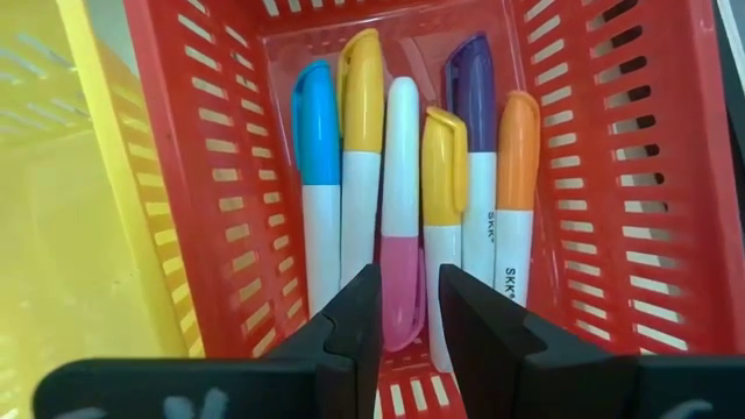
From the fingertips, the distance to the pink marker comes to 2 cm.
